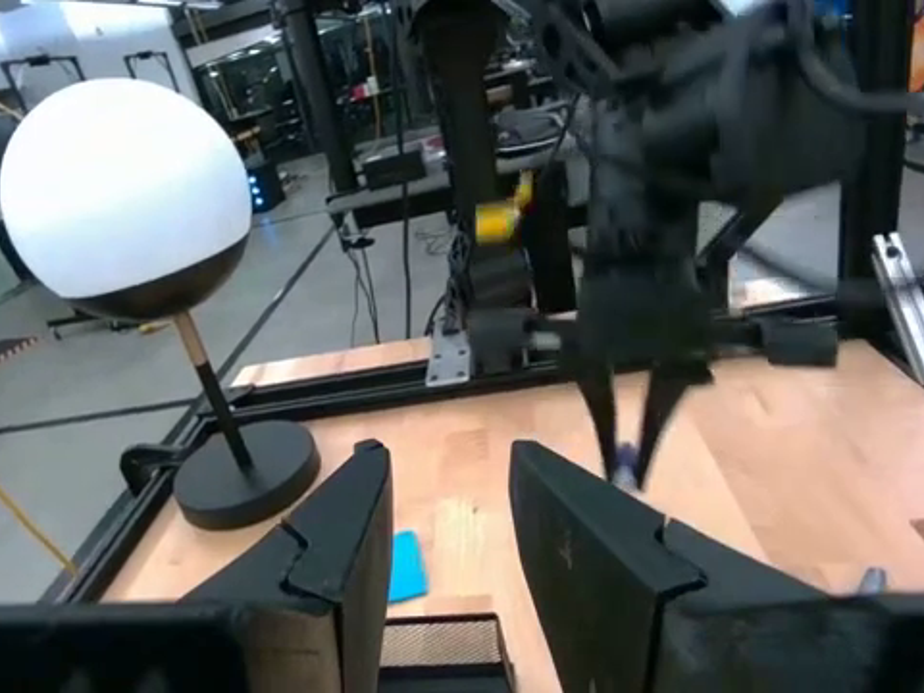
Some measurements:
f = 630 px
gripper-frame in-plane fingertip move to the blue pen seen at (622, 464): 12.6 cm right; 13.0 cm down.
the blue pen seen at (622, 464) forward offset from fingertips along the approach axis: 22.2 cm.
